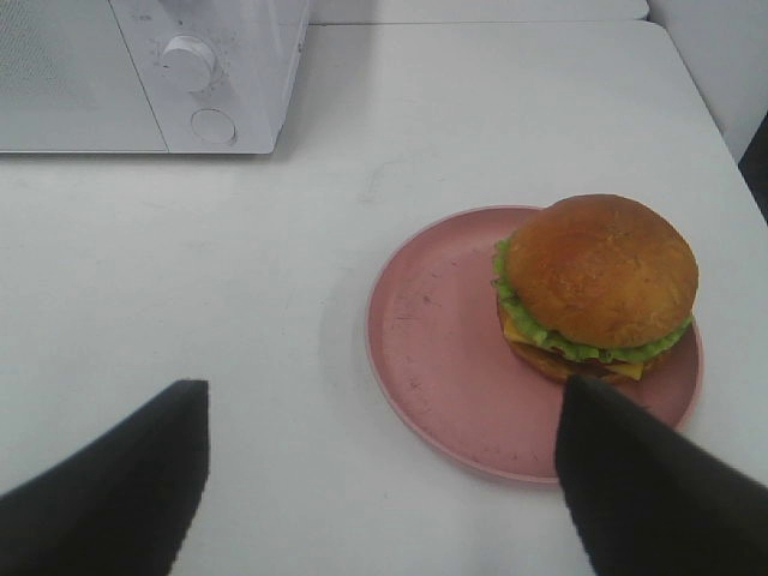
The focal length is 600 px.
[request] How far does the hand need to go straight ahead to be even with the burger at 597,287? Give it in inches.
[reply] 7.6 in
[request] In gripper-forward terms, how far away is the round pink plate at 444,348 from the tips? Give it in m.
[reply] 0.253 m
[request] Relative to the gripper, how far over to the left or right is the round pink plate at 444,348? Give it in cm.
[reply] right: 4.6 cm
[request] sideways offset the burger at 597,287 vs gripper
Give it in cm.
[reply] right: 11.8 cm
